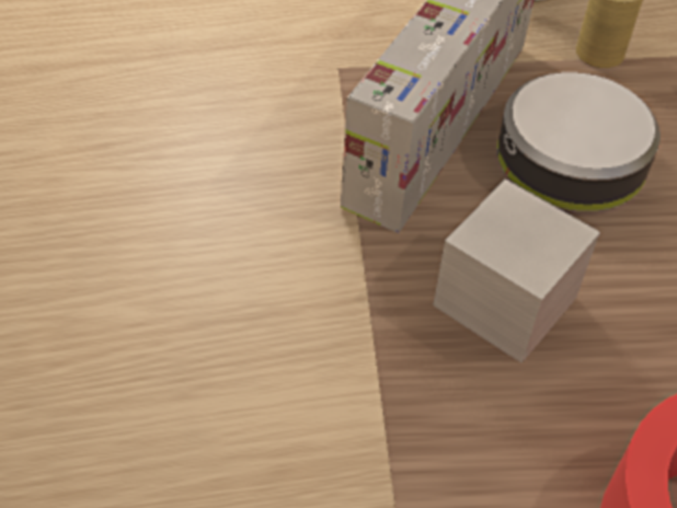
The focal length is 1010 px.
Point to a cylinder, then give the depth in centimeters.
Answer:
(609, 19), 62.7 centimeters

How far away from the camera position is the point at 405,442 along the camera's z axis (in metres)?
0.48

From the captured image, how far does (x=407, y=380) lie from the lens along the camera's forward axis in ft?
1.66

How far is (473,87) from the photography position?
58.3 centimetres

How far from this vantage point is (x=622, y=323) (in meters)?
0.53

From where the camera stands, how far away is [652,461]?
432mm

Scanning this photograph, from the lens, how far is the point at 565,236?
499 mm

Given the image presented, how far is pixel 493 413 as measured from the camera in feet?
1.63

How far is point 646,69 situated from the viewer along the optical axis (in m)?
0.66

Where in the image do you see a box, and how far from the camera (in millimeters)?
(438, 76), 519 millimeters
